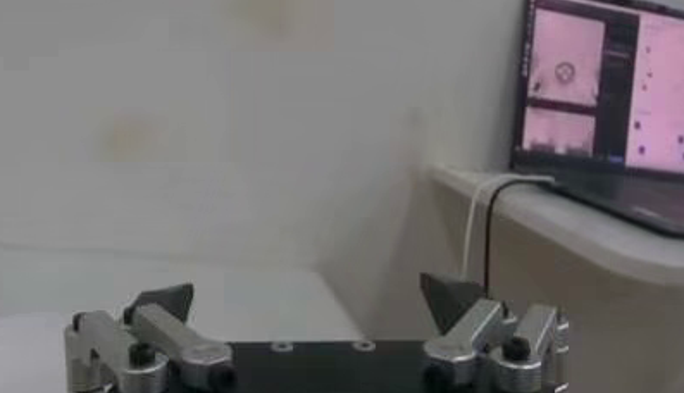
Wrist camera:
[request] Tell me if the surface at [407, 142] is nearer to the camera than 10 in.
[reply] no
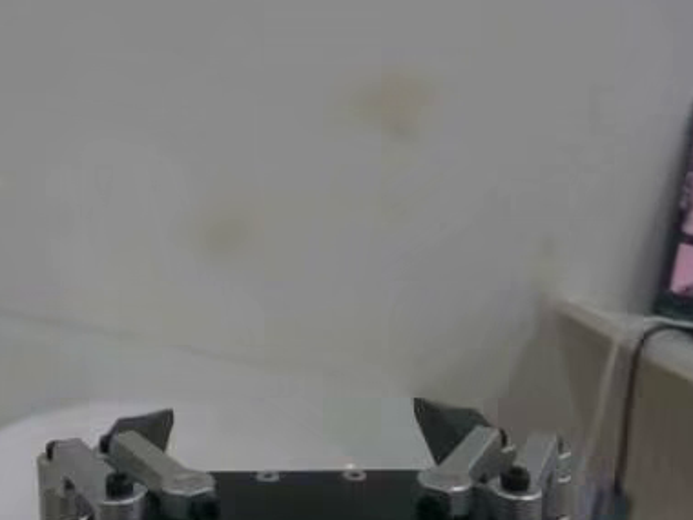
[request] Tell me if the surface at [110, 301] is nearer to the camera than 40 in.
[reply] yes
